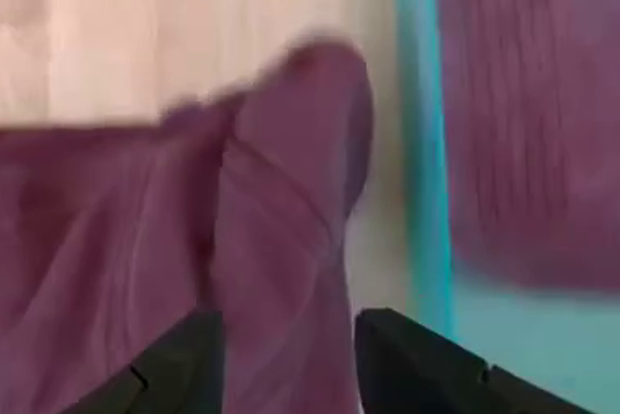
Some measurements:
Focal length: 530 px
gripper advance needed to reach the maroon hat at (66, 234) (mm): 63
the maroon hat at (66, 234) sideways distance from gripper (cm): left: 7
